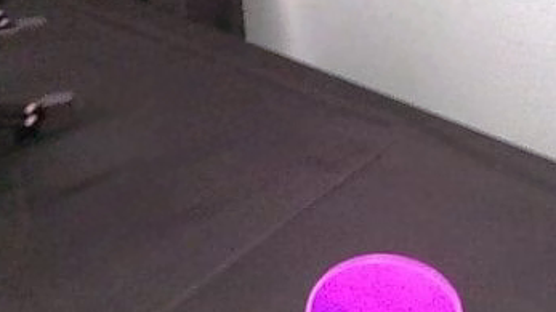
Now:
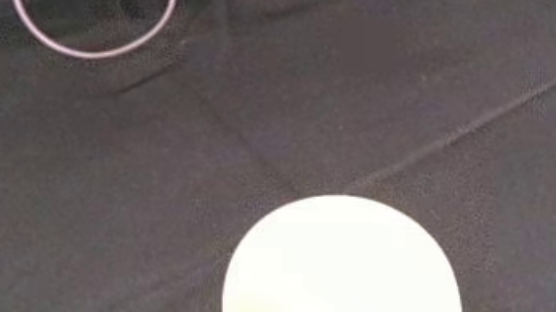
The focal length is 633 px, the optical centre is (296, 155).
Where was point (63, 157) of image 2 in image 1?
out of view
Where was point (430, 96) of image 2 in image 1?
[190, 246]
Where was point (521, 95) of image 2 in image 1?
[260, 234]
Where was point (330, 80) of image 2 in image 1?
[112, 244]
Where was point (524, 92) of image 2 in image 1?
[263, 231]
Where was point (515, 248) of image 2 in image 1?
out of view
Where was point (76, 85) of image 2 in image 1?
out of view
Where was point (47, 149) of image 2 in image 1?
out of view
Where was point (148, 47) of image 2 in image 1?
out of view
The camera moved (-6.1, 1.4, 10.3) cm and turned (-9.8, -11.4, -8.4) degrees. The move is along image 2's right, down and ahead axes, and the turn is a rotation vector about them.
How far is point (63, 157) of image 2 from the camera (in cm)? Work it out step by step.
Same point in image 1: out of view, so can't triangulate
Depth ≈ 32.6 cm
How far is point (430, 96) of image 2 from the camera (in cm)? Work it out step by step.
Same point in image 1: (190, 246)
Lens distortion: small
Corrected for the turn = (190, 246) rotated by (9.8, 11.4, 8.4) degrees = (313, 130)
Shift in x = 313 − 430 = -117 px
Pixels from centre = 313 − 296 = 17 px
Depth = (focal length × move right − pixels from centre × move ahead) / shift = (633 × (-6.1) − 17 × 10.3) / (-117) = (-3861.3 − 175.1) / (-117) = -4036.4 / (-117) = 34.5 cm
